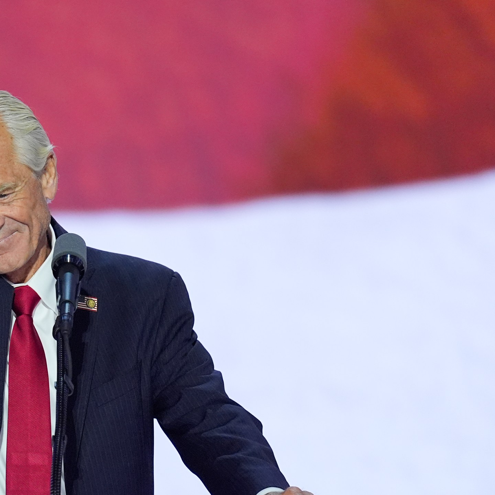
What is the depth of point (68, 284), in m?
12.461
